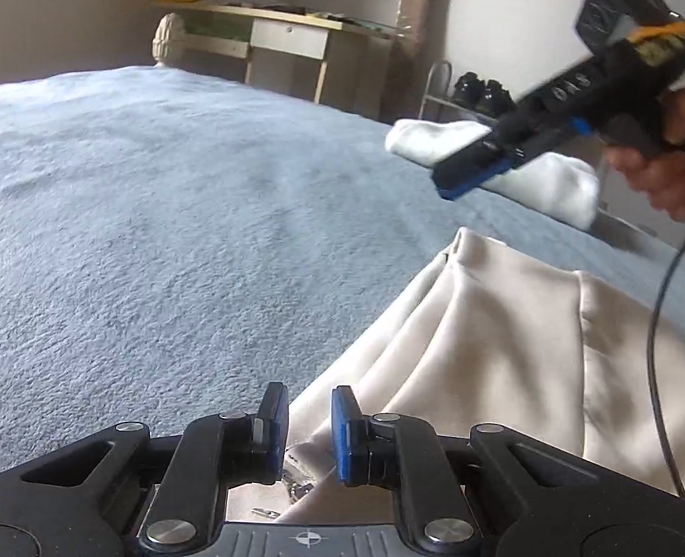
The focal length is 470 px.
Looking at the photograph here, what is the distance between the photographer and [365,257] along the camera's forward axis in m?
0.344

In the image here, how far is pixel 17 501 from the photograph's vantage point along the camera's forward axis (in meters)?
0.056

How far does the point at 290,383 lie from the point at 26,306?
149mm

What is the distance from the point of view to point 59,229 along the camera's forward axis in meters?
0.284

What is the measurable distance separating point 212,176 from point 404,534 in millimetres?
402

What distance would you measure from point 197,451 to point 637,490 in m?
0.082

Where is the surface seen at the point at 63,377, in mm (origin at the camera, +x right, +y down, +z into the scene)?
(-125, 44, 182)

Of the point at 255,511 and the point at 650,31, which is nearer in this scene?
the point at 255,511

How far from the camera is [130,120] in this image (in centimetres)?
53.2

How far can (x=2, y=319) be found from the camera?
198 millimetres

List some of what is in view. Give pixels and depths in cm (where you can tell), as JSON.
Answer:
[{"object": "grey-blue blanket", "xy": [90, 224], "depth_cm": 29.7}, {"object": "black cable", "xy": [652, 349]}, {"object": "white folded cloth", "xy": [547, 180], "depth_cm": 54.0}, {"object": "beige garment", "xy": [497, 350]}, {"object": "desk", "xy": [284, 39], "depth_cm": 134.9}]

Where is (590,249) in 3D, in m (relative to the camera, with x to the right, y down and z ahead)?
(0.284, -0.033, 0.485)

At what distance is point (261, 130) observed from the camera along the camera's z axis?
1.905 ft

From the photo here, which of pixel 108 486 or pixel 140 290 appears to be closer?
pixel 108 486

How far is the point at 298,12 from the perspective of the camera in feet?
4.864

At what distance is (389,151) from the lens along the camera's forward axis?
0.622 metres

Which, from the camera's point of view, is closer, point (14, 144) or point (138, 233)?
point (138, 233)

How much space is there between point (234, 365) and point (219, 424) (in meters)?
0.126
